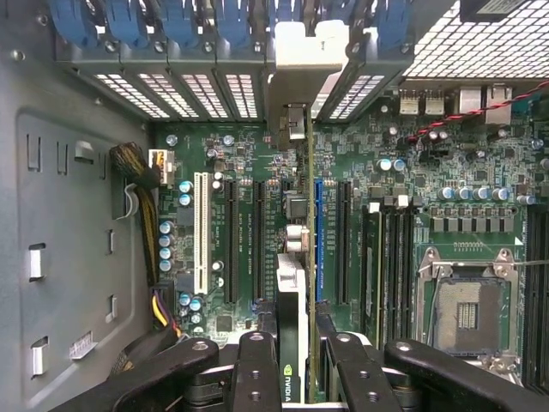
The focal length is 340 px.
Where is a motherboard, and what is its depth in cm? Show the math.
Position in the image: (422, 232)
Edge pixels: (161, 239), (529, 241)
Span in the image = sqrt((529 - 161)^2 + (241 - 239)^2) = 368 px
True span: about 27.3 cm
Depth = focal length * true span / span in the image = 340 * 27.3 / 368 = 25.2 cm
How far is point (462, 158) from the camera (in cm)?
24.8
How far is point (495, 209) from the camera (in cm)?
25.0
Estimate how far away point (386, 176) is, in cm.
24.9
